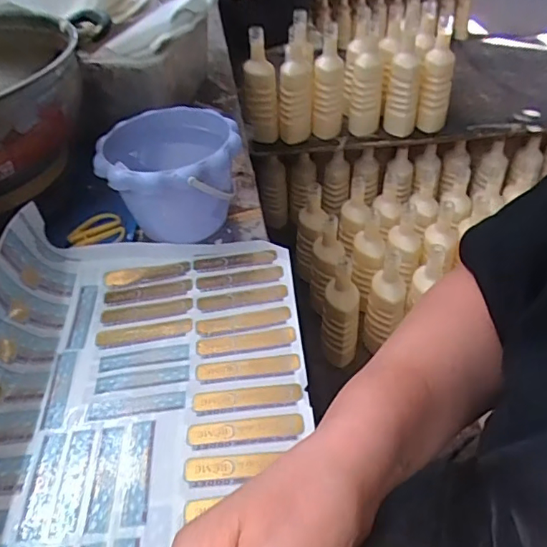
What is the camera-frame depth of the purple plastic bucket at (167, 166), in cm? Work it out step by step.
Opposite edges: (95, 148), (241, 148)
True span parallel to the image plane ≈ 16.3 cm
Span in pixels = 241 - 95 = 146 px
Focal length ≈ 520 px
Depth = focal length × true span / span in pixels = 520 × 16.3 / 146 = 58.1 cm
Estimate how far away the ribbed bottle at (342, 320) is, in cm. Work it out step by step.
Opposite edges: (345, 258), (340, 368)
True span parallel to the image plane ≈ 21.5 cm
Span in pixels = √((345 - 340)² + (368 - 258)²) = 110 px
Depth = focal length × true span / span in pixels = 520 × 21.5 / 110 = 101.6 cm
